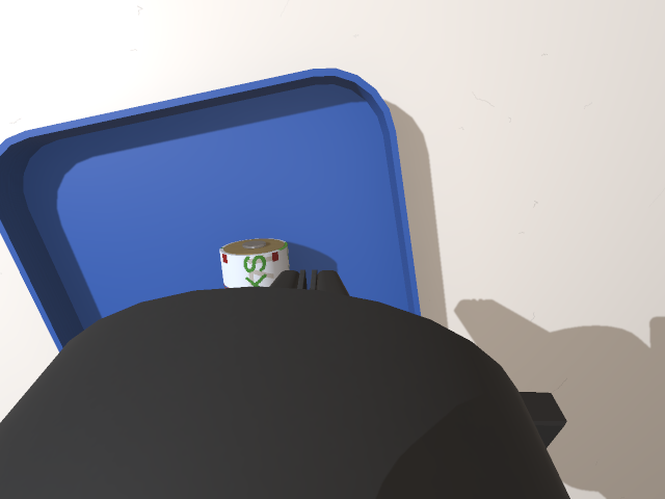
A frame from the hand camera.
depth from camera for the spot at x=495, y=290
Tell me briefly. It's about 19.2 centimetres away.
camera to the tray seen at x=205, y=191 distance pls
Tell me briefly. Around 16.9 centimetres.
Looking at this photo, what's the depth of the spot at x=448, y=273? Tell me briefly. About 18.8 centimetres from the camera.
